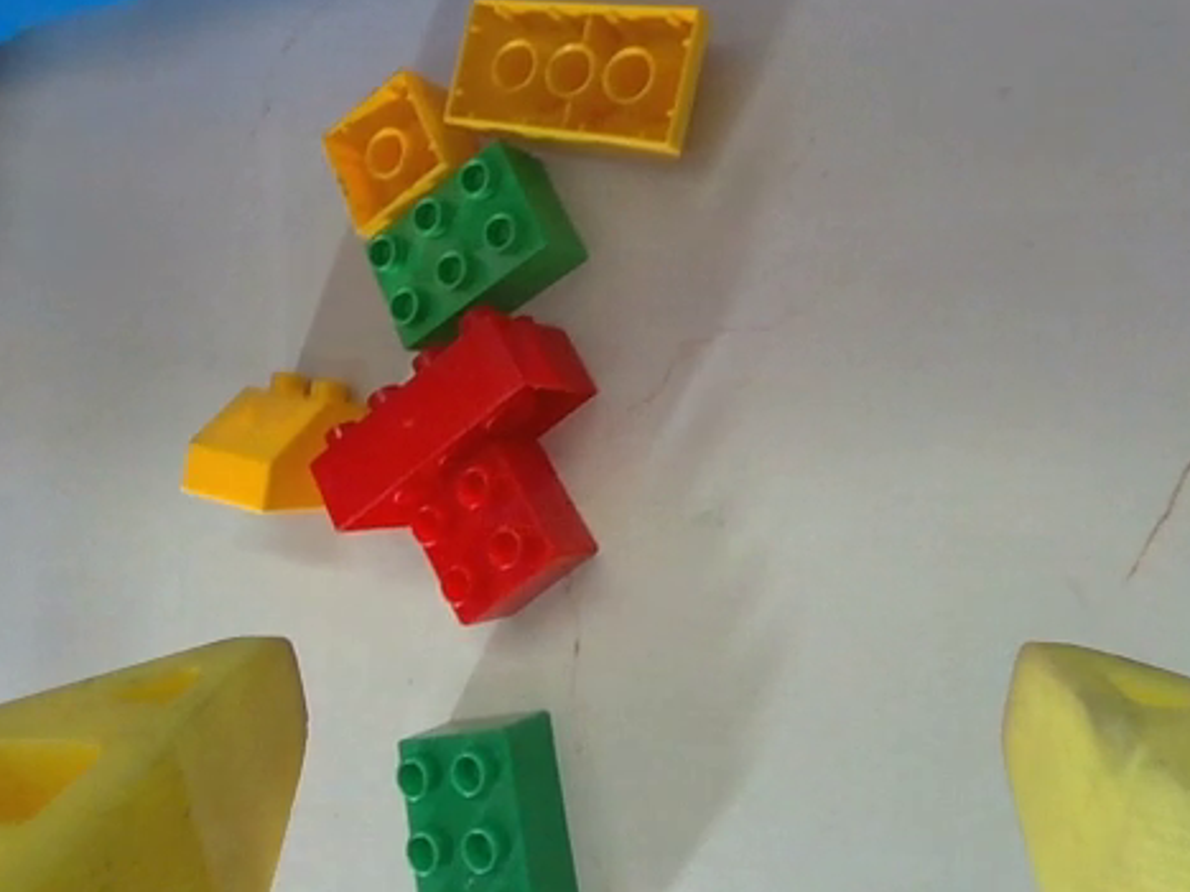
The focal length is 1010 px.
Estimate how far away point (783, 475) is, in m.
0.219
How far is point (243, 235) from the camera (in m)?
0.306
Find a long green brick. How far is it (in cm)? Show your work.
Pixel: (490, 829)
Edges: (409, 850), (568, 825)
Apparent size = sqrt((568 - 409)^2 + (850 - 825)^2) = 161 px
Physical size ≈ 3.6 cm
Distance from the camera = focal length * physical size / apparent size = 1010 * 3.6 / 161 = 22.6 cm
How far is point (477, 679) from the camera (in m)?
0.249
